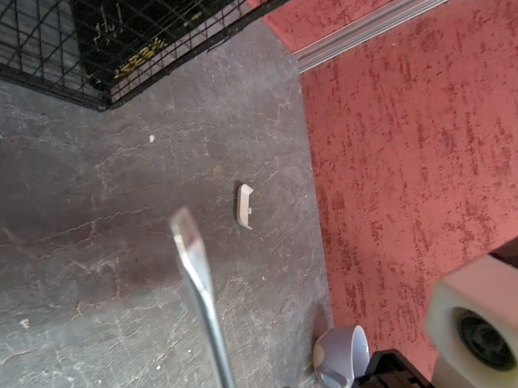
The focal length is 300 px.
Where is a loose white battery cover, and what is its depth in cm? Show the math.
Pixel: (245, 206)
Edges: (244, 226), (245, 184)
Size in the image = sqrt((245 - 244)^2 + (226 - 184)^2) = 42 px
Actual size ≈ 5.6 cm
Distance from the camera = focal length * actual size / size in the image = 300 * 5.6 / 42 = 40.0 cm
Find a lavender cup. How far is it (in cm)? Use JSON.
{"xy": [339, 360], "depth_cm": 48.7}
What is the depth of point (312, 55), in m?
0.698
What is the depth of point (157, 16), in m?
0.196
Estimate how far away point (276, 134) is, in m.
0.535
